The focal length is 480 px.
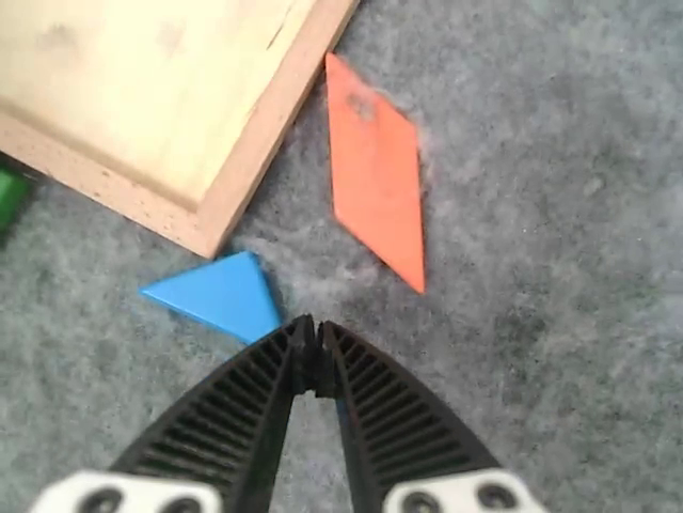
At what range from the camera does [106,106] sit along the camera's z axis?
140 mm

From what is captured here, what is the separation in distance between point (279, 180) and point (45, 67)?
74mm

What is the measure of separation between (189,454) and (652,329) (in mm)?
146

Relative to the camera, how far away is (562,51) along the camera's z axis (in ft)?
0.512

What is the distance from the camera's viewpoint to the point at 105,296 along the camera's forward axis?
0.142 m

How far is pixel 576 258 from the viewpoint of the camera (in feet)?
0.509

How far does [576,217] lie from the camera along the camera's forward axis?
15.5 centimetres

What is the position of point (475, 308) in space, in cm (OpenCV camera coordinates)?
(3.8, 1.6, 15.2)

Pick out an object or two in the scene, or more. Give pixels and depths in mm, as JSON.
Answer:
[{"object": "wooden tray", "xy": [160, 95], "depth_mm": 142}, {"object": "green square", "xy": [6, 198], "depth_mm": 133}]

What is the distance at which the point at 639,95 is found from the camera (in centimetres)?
15.8

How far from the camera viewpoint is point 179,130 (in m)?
0.142

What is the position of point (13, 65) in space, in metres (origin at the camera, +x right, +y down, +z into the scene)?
(-0.098, -0.055, 0.138)

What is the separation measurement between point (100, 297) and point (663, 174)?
18.0 cm

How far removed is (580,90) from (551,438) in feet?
0.366

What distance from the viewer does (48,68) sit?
0.455ft
